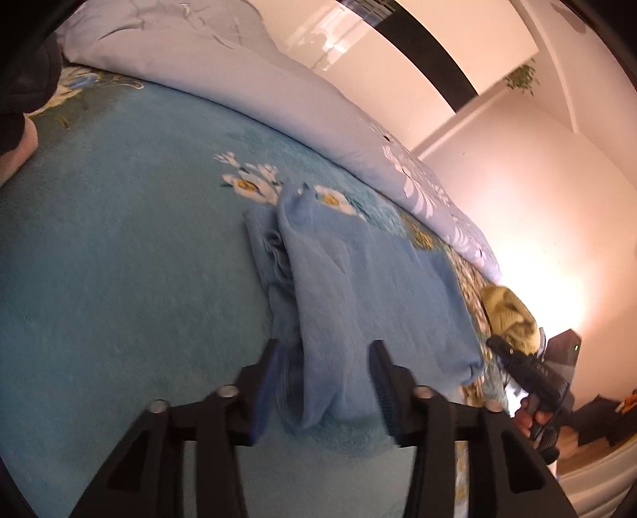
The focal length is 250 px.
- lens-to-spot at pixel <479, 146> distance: 233.8 centimetres
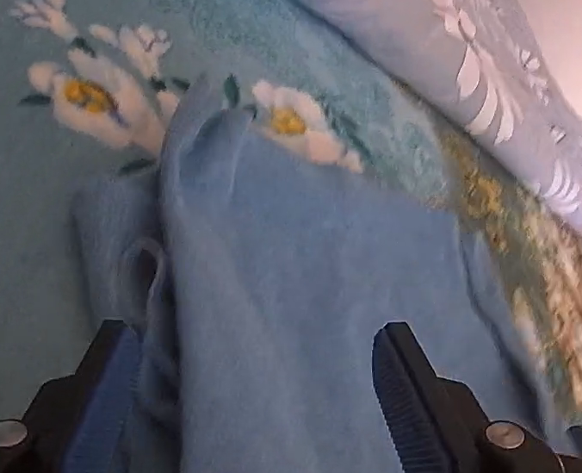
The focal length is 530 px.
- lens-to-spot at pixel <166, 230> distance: 18.0 centimetres
